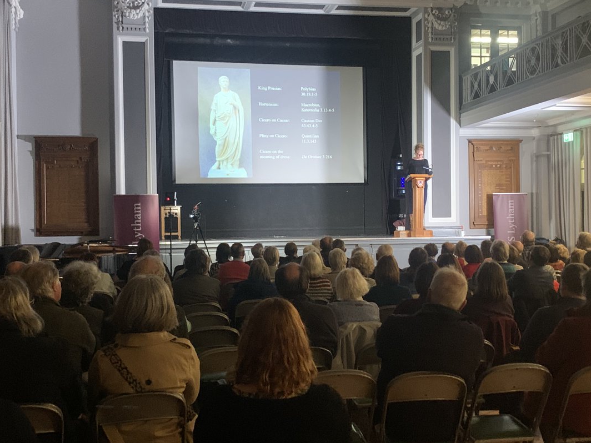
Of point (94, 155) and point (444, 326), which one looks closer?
point (444, 326)

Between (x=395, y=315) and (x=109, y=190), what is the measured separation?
30.5 ft

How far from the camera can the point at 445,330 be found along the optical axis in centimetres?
302

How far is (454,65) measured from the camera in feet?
40.4

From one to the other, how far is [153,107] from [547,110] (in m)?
6.63

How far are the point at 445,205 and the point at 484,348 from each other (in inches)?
355

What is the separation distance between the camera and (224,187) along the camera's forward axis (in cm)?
1253

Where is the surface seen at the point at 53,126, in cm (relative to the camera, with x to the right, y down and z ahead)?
(-412, -162, 1131)

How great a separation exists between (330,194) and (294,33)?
3112mm

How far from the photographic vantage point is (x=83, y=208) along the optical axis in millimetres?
11482

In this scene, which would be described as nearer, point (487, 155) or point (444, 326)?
point (444, 326)

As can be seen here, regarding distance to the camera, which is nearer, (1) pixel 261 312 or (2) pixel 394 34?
(1) pixel 261 312

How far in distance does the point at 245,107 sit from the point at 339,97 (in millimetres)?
1869

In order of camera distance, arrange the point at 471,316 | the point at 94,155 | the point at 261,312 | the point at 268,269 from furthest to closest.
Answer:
1. the point at 94,155
2. the point at 268,269
3. the point at 471,316
4. the point at 261,312

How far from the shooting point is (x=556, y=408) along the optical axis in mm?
3098

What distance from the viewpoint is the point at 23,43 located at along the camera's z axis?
11.2m

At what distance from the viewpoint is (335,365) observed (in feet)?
12.9

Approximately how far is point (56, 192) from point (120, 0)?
3437 mm

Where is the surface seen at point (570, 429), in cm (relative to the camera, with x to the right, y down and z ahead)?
(129, 98, 307)

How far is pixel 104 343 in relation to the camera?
3823mm

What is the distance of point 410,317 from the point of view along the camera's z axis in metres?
3.07

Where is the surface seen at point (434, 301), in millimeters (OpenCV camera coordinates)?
(674, 389, 3184)

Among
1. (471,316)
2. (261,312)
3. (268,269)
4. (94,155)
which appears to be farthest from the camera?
(94,155)
